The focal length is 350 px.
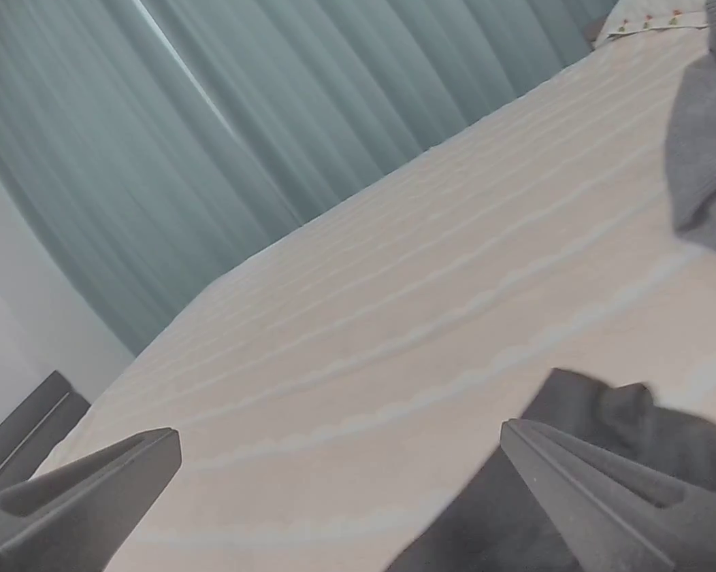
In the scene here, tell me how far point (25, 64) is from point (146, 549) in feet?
7.520

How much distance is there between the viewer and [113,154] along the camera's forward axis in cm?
140.5

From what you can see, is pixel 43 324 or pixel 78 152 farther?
pixel 43 324

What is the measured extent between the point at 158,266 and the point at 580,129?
6.144 feet

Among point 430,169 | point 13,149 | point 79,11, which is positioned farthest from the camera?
point 13,149

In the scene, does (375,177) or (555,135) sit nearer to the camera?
(555,135)

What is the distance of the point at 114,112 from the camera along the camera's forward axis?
1296 millimetres

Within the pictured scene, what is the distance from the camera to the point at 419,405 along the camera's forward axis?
8.87 inches

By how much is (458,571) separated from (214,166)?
5.081 feet

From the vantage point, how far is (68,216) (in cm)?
161.5

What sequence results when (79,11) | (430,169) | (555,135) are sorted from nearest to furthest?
(555,135) → (430,169) → (79,11)

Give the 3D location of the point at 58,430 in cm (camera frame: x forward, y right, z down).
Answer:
(151.1, -164.5, 85.0)

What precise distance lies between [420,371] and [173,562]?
235mm

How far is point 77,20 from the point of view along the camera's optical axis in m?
1.061

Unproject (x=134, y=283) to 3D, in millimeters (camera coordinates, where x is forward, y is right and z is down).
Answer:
(1790, -1272, 7)

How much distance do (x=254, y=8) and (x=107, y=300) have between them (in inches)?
72.83

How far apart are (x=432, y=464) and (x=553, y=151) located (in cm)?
42.7

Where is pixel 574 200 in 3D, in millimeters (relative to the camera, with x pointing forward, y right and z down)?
(303, 207, -77)

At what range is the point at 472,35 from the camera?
102.3 centimetres

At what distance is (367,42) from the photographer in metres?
1.078

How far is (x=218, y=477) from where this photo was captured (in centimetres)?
27.2

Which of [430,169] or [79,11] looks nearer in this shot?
[430,169]

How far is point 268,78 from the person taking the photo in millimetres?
1181
